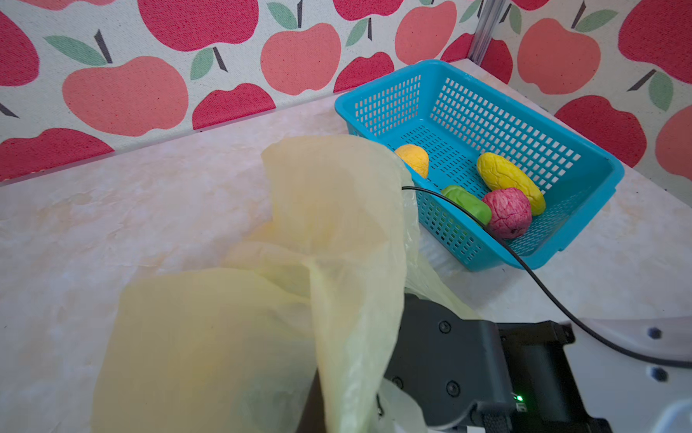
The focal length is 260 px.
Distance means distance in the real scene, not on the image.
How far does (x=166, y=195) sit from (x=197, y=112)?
0.20 metres

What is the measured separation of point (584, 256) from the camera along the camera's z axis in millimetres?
412

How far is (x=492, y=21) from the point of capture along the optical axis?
0.70 metres

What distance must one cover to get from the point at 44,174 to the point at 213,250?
39.0 centimetres

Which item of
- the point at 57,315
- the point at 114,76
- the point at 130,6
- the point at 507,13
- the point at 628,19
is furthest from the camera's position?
the point at 507,13

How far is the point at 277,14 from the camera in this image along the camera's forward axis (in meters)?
0.48

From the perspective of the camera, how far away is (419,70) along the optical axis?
1.644ft

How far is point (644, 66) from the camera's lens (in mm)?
509

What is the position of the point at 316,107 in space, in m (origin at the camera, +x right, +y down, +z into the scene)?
(-0.069, -0.231, 0.585)

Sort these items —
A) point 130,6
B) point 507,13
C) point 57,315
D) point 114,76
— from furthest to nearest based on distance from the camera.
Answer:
point 507,13, point 114,76, point 130,6, point 57,315

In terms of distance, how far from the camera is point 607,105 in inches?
22.63

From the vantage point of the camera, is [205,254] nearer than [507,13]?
Yes

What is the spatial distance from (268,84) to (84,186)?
0.38 m

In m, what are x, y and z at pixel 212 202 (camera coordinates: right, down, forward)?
(-0.225, -0.022, 0.428)

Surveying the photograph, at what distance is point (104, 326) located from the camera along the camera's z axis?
1.041ft

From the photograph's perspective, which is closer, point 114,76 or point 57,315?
point 57,315

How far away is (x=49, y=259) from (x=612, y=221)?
2.861 feet

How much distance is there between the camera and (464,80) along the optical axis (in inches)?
18.99

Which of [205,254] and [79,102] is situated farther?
[79,102]

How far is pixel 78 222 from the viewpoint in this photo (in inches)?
15.46

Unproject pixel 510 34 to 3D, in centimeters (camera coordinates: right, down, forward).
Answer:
(43.3, -45.0, 69.1)

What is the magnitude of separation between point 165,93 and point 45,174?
0.26 meters

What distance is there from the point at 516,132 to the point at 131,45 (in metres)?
0.66
